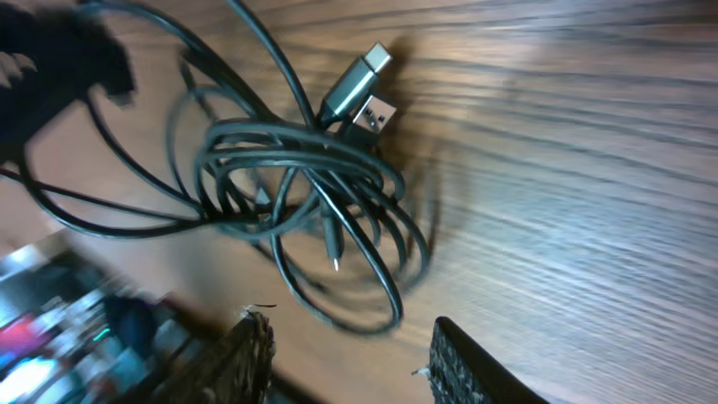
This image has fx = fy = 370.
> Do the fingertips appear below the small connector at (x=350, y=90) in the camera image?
yes
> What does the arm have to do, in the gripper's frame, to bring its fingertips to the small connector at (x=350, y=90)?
left by 2 mm, up by 52 mm, forward by 72 mm
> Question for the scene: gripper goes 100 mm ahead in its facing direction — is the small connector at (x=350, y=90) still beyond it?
no
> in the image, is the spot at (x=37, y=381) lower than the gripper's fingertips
yes
